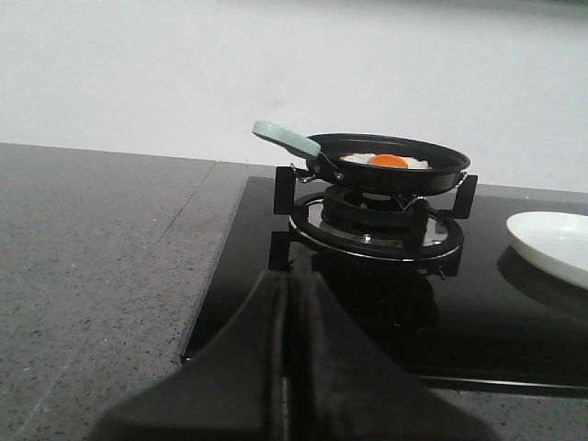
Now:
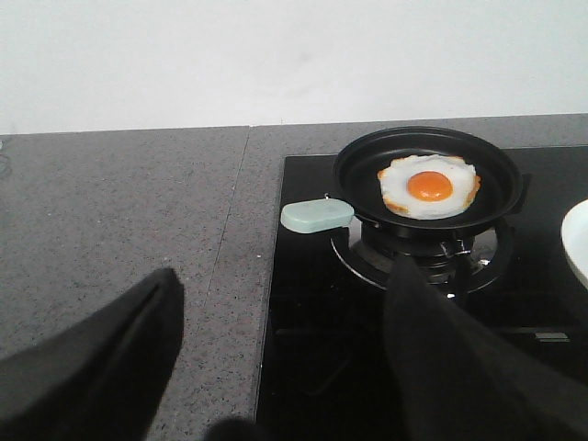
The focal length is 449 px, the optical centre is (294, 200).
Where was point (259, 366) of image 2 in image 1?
[206, 288]
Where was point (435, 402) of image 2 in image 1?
on the gripper
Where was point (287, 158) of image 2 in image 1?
[250, 177]
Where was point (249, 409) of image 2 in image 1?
[191, 315]
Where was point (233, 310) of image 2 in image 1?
[183, 255]
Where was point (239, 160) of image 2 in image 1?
[203, 176]
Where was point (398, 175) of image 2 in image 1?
[359, 157]
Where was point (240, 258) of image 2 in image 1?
[195, 227]
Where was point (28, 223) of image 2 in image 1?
out of view
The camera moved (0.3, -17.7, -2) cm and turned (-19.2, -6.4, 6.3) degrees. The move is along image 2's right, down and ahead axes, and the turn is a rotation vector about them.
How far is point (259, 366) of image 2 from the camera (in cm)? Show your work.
Same point in image 1: (206, 288)
Lens distortion: small
With the camera's turn undone = (206, 288) rotated by (19.2, 6.4, -6.3) degrees = (260, 142)
Disparity in y = 142 - 366 = -224 px
Pixels from centre = 142 - 200 = -58 px
Depth = (focal length · move down - pixels from centre · move ahead) / disparity = (449 · (-17.7) - (-58) · (-2)) / (-224) = (-7947.3 - 116) / (-224) = -8063.3 / (-224) = 36.0 cm
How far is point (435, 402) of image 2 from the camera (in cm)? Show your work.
Same point in image 1: it moves with the camera, so can't triangulate
Depth ≈ 9.2 cm
